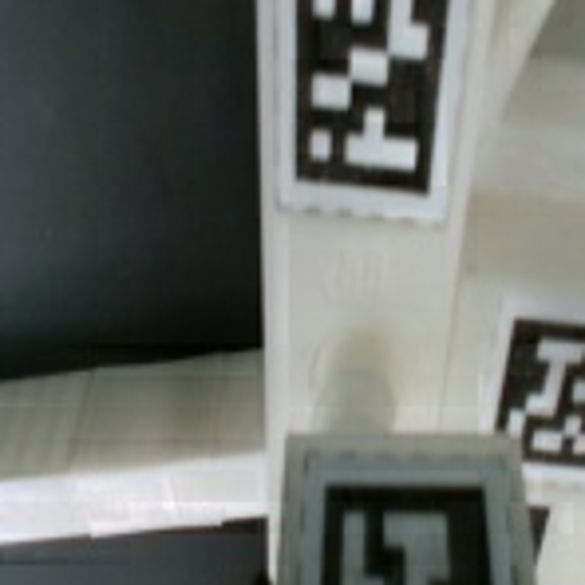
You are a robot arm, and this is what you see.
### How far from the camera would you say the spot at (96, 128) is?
22.0 cm

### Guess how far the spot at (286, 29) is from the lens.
8.6 cm

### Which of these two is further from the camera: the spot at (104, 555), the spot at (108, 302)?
The spot at (104, 555)

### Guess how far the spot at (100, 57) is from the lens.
20.9 cm

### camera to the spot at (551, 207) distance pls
10.4 cm

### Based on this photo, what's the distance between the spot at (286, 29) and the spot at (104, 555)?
25.9 cm

